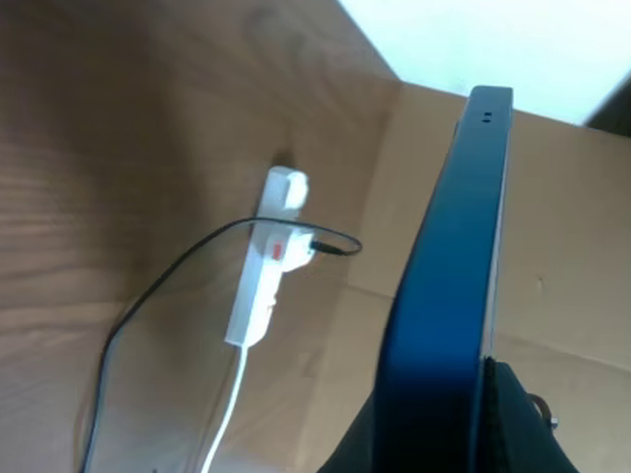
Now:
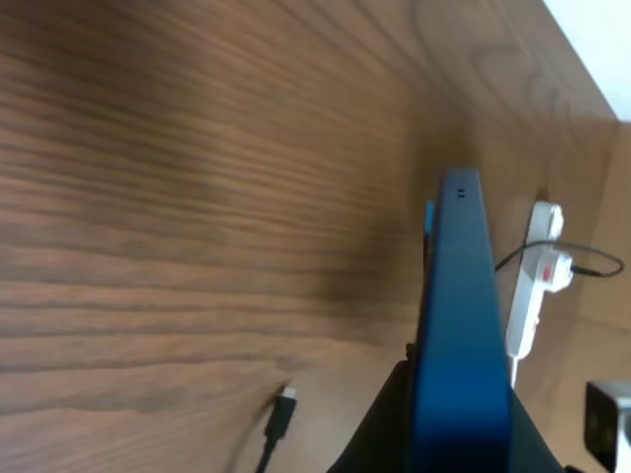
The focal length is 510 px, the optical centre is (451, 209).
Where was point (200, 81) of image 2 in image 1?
out of view
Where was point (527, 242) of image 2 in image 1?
[258, 213]
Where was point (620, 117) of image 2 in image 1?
[401, 78]
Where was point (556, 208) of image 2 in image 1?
[297, 175]
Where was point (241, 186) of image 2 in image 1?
out of view
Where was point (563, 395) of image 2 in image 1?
[326, 368]
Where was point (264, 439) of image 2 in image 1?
out of view
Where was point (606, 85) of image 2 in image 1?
[377, 39]
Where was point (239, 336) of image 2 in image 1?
out of view
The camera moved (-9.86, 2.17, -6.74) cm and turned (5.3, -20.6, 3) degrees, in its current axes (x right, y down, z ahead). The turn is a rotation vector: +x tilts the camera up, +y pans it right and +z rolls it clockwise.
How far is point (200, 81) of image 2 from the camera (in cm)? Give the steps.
Same point in image 1: out of view, so can't triangulate
Estimated depth ~ 21.7 cm
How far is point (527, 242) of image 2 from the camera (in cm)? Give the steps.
Same point in image 1: (258, 213)
Lens distortion: small
With the camera's turn undone = (258, 213) rotated by (-5.3, 20.6, -3) degrees = (451, 264)
Parallax in x = 451 - 527 = -76 px
Pixels from centre = 451 - 451 = 0 px
Depth = (focal length * move right - pixels from centre * move ahead) / parallax = (510 * (-9.86) - 0 * (-6.74)) / (-76) = (-5028.6 - 0) / (-76) = -5028.6 / (-76) = 66.2 cm
